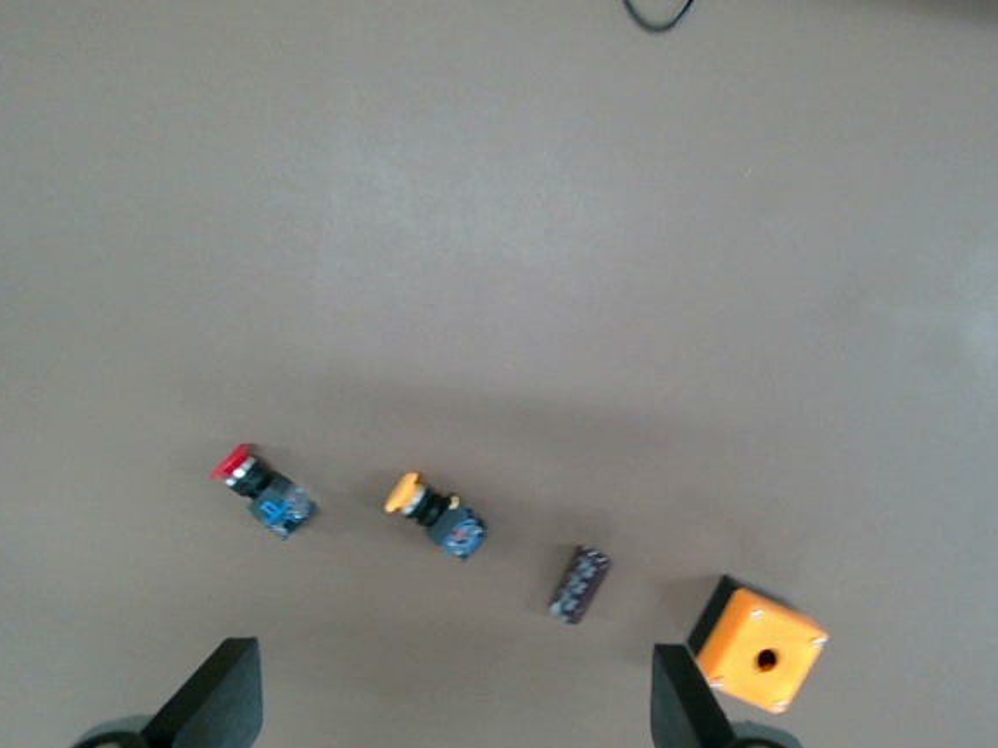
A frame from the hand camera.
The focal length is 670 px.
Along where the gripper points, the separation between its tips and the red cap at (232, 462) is 14.1 inches.
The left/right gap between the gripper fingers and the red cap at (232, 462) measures 7.9 inches left.
